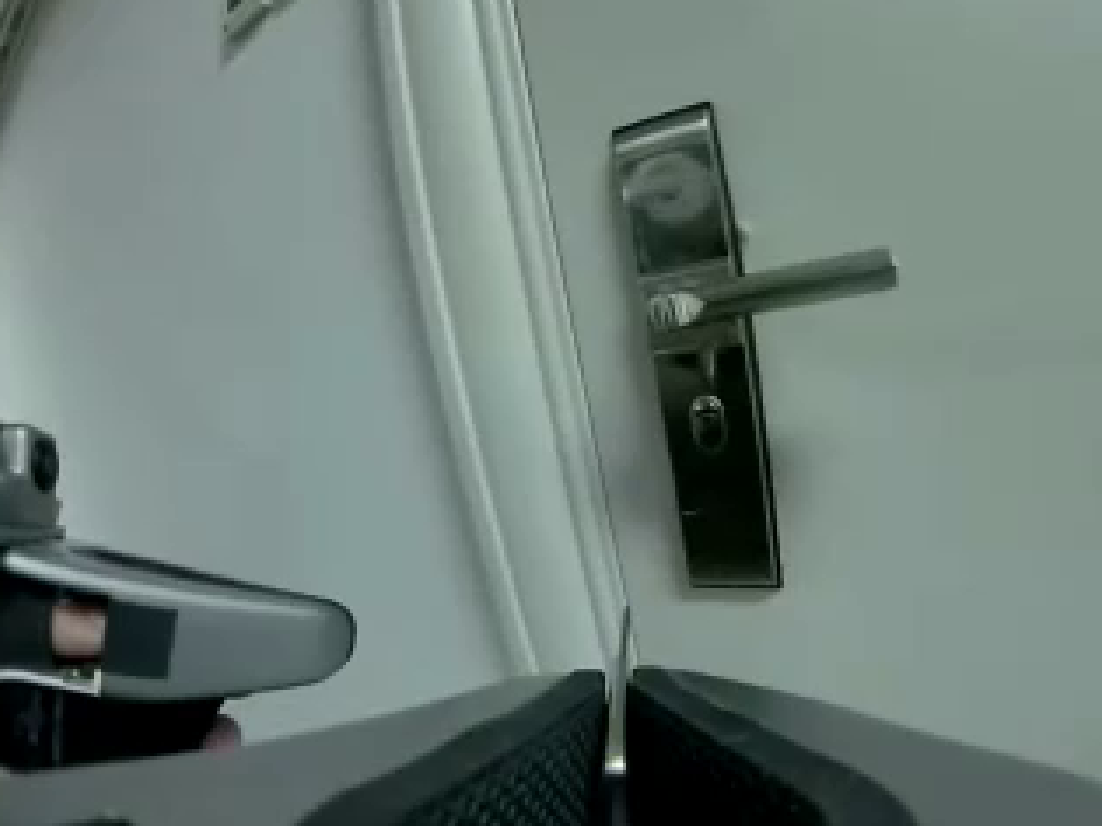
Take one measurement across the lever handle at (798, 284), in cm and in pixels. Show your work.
True span ≈ 13.2 cm
Edge pixels: (647, 313), (898, 266)
Span in pixels = √((898 - 647)² + (313 - 266)²) = 255 px
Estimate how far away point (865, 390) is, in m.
0.31
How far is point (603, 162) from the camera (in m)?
0.34
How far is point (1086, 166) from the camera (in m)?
0.23
